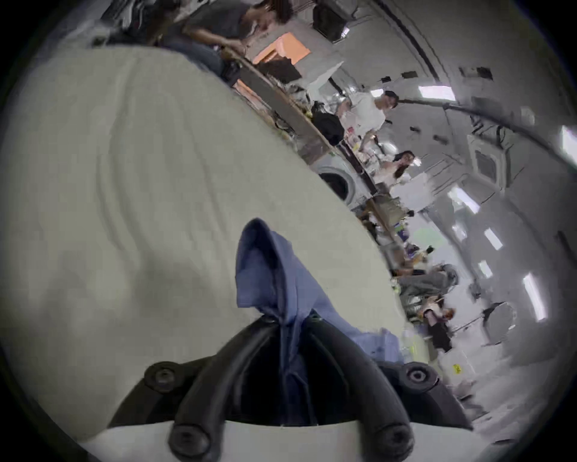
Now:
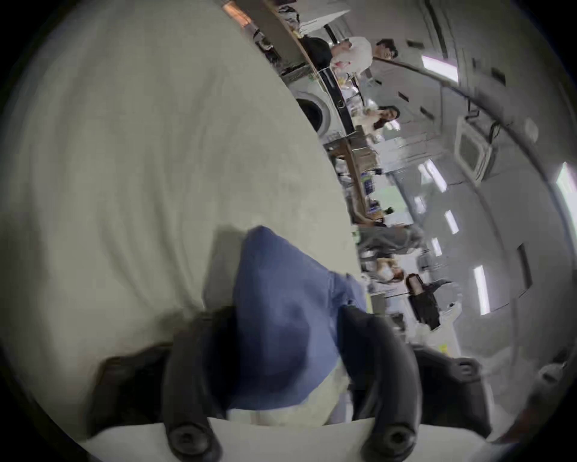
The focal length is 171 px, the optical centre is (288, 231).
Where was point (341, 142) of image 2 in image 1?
[368, 202]
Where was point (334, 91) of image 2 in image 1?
[352, 159]
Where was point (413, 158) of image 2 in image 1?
[440, 189]
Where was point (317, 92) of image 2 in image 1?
[338, 165]
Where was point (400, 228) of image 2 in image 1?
[436, 271]
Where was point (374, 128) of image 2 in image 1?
[396, 177]
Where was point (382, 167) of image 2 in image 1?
[413, 209]
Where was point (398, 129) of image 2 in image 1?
[419, 164]
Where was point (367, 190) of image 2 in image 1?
[403, 238]
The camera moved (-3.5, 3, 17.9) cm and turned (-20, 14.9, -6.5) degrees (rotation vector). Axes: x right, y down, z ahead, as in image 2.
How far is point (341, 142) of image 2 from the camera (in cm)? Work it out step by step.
Same point in image 1: (368, 202)
Lens distortion: too large to triangulate
Estimated depth ≈ 126.8 cm
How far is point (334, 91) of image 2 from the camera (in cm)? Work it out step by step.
Same point in image 1: (352, 159)
Lens distortion: too large to triangulate
Estimated depth ≈ 88.5 cm
